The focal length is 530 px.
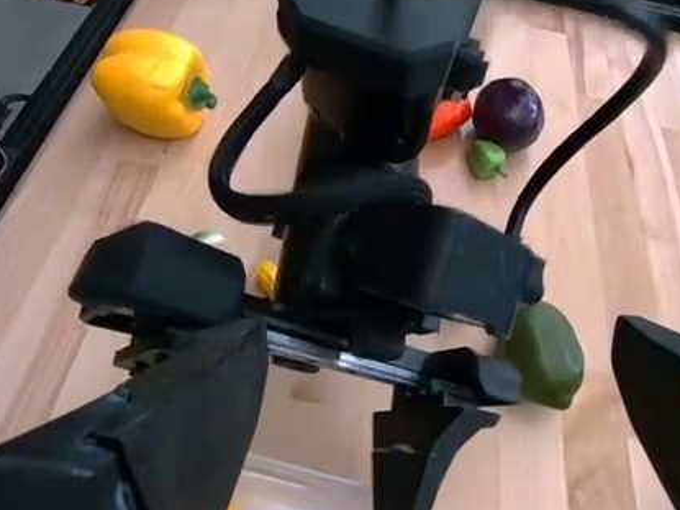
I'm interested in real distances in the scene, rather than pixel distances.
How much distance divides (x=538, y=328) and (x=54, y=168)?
0.386 m

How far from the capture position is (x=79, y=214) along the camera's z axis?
0.414m

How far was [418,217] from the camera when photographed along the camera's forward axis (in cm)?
18.0

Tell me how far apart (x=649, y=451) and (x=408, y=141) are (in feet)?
0.495

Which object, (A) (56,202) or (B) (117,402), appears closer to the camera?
(B) (117,402)

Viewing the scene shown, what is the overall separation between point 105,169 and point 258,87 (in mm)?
158

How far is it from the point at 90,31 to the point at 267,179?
0.243 meters

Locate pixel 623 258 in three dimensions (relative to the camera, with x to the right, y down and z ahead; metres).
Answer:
(0.247, 0.003, 0.444)

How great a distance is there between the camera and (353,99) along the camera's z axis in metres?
0.195

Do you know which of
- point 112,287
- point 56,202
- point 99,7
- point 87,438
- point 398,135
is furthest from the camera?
point 99,7

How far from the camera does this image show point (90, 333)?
1.195 feet

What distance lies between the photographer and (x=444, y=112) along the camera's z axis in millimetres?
474

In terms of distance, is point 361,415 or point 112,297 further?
point 361,415

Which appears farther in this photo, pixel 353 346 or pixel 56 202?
pixel 56 202

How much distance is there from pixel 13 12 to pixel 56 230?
5.694 feet

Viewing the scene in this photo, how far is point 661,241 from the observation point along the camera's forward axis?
45.8 cm

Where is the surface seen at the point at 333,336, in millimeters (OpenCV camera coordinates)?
(-2, 33, 213)

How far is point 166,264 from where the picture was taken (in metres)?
0.163

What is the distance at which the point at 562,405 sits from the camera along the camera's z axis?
1.110 ft

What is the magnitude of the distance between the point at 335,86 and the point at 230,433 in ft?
0.454

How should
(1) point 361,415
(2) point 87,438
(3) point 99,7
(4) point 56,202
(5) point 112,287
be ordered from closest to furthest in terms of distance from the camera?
(2) point 87,438 < (5) point 112,287 < (1) point 361,415 < (4) point 56,202 < (3) point 99,7

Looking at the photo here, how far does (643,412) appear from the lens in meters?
0.091

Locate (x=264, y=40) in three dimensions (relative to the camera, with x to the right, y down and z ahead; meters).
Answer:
(-0.076, -0.219, 0.550)
